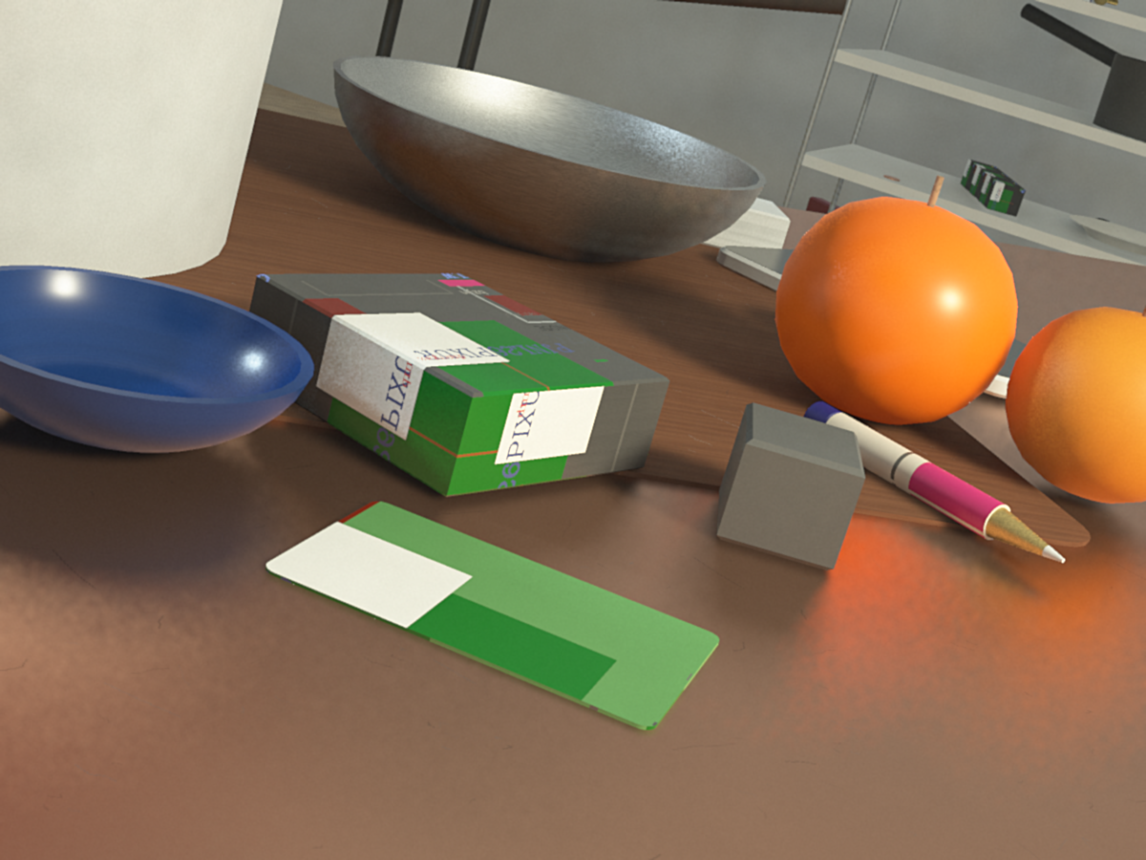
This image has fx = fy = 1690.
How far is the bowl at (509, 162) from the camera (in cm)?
65.5
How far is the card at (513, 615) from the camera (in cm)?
36.1
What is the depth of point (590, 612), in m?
0.363
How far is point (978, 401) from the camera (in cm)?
64.2
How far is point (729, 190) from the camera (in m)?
0.643
